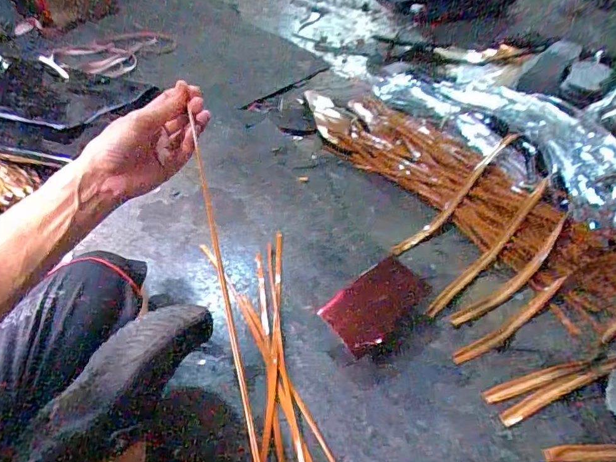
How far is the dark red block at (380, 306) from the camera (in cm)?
60.9
